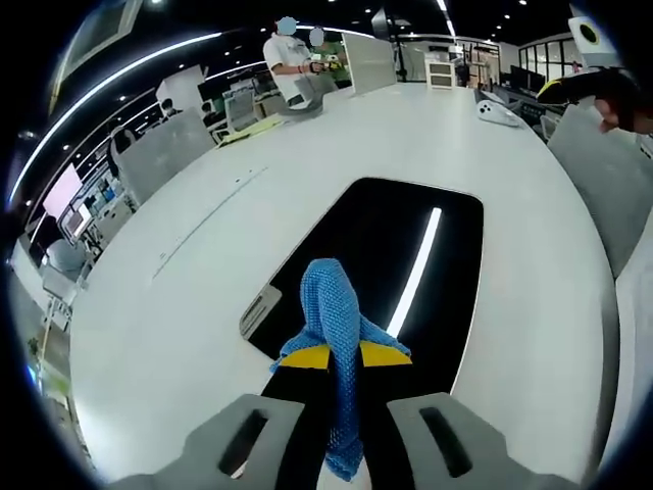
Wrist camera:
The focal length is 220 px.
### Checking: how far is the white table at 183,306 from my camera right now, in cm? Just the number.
18.6

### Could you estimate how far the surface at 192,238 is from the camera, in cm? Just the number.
27.2

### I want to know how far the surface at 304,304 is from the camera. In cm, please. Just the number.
13.1

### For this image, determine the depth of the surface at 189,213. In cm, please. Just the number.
33.6

